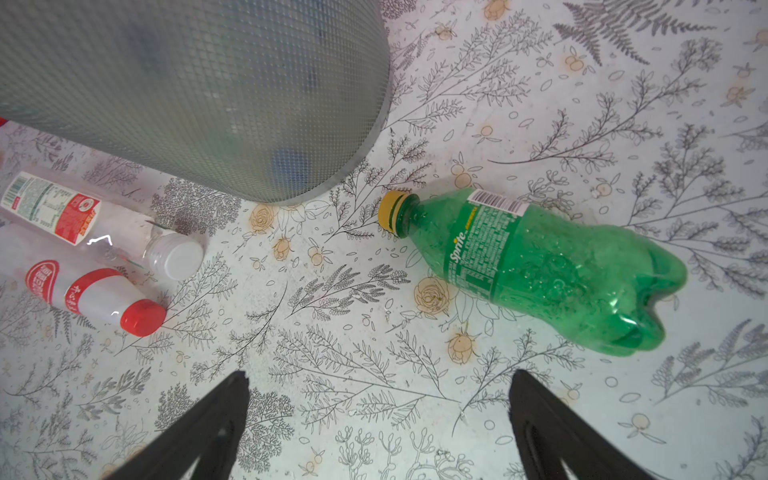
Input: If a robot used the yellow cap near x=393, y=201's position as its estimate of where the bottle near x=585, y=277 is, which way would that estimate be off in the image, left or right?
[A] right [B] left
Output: [B]
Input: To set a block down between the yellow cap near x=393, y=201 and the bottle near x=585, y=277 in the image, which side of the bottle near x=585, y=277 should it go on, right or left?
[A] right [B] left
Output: [B]
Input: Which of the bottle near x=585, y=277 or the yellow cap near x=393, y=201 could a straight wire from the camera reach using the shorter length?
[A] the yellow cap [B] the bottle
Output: [B]
